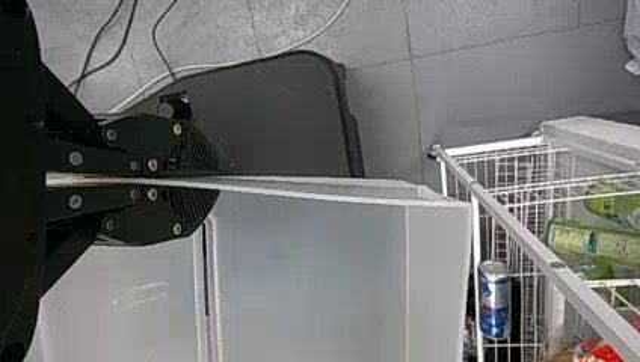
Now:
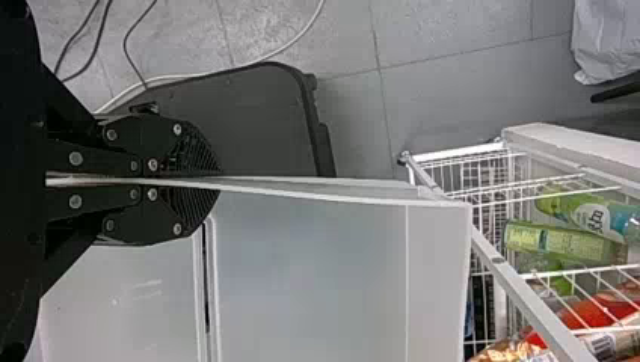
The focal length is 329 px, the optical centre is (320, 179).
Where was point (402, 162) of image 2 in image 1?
[432, 155]
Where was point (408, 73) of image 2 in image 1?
[441, 63]
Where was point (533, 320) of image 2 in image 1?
[608, 336]
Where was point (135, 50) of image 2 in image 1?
[163, 40]
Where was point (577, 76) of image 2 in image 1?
[628, 66]
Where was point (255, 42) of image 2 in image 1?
[283, 32]
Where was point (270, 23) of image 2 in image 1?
[299, 11]
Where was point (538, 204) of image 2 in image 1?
[588, 204]
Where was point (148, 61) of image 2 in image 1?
[176, 50]
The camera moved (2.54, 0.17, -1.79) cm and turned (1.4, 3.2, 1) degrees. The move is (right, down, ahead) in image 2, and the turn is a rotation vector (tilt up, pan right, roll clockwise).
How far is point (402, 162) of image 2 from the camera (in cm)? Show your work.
In image 1: (432, 155)
Lens distortion: small
With the camera's turn undone = (432, 155) rotated by (-1.4, -3.2, -1) degrees = (411, 162)
Disparity in x = 411 - 402 = 9 px, too small to triangulate
Depth ≈ 94.4 cm
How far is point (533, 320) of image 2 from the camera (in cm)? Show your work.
In image 1: (608, 336)
Lens distortion: small
With the camera's turn undone = (608, 336) rotated by (-1.4, -3.2, -1) degrees = (583, 334)
Disparity in x = 583 - 533 = 50 px
Pixels from centre = 583 - 320 = 263 px
Depth = (focal length * move right - pixels from centre * move ahead) / disparity = (329 * 2.54 - 263 * (-1.79)) / 50 = (835.66 - (-470.77)) / 50 = 1306.43 / 50 = 26.1 cm
